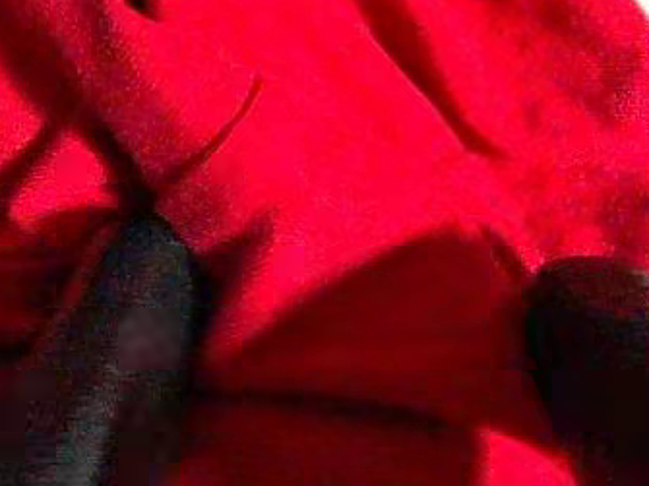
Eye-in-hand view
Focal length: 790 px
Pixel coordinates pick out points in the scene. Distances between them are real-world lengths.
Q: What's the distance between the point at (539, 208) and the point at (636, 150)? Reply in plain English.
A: Straight-line distance, the point at (539, 208) to the point at (636, 150): 1.5 centimeters.
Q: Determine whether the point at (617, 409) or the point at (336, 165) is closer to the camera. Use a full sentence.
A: Comparing the point at (617, 409) and the point at (336, 165), the smaller distance from the camera belongs to the point at (617, 409).
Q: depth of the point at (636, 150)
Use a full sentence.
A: The camera is separated from the point at (636, 150) by 11.0 centimeters.
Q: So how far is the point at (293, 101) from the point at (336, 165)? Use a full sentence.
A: The straight-line distance between the point at (293, 101) and the point at (336, 165) is 0.9 centimeters.
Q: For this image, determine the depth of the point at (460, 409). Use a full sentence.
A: From the viewpoint of this photo, the point at (460, 409) is 9.3 centimeters away.
